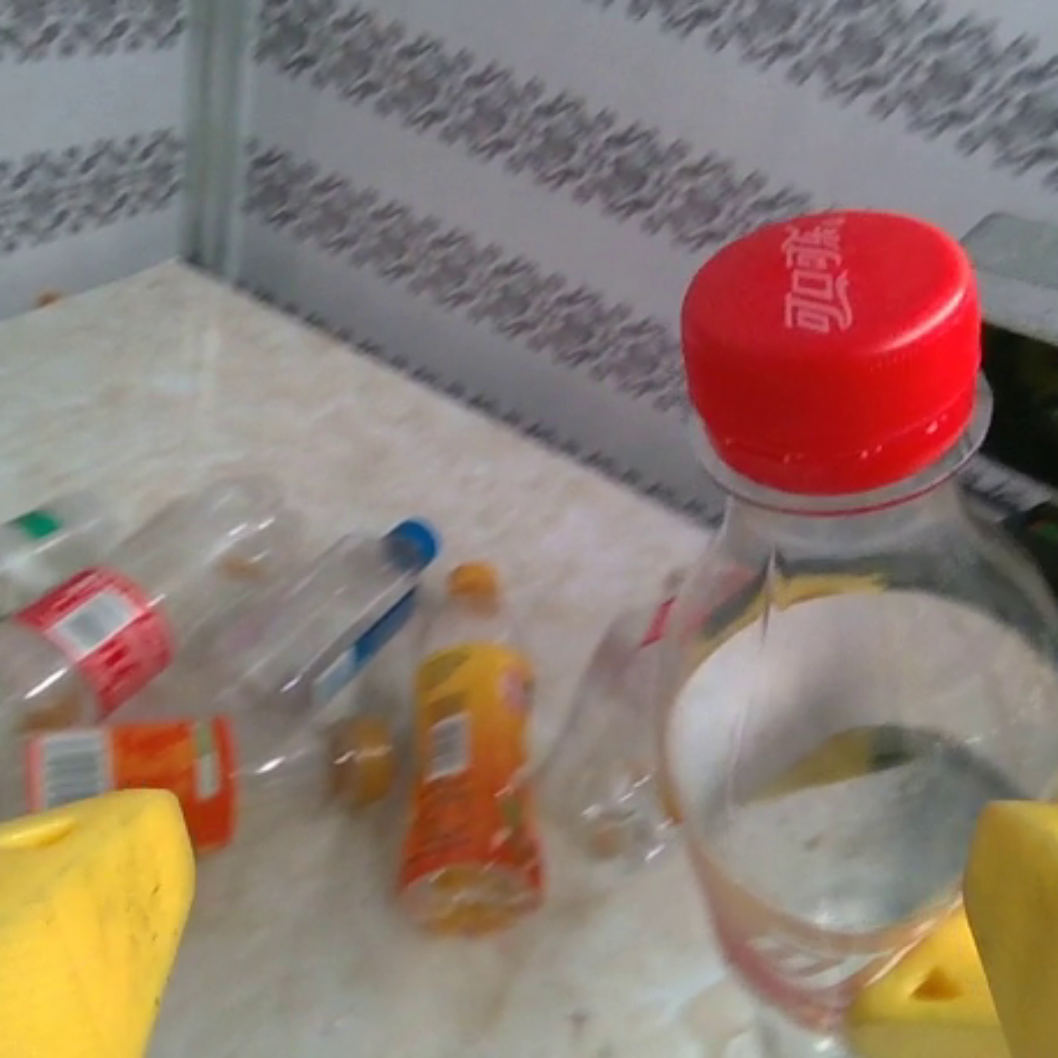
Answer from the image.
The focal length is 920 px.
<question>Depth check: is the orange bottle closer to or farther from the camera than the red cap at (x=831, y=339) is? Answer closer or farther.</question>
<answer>farther</answer>
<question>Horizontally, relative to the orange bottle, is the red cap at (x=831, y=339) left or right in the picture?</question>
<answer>right</answer>
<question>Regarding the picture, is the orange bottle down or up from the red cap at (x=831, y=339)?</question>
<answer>down</answer>
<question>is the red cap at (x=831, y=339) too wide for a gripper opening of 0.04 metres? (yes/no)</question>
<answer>no</answer>
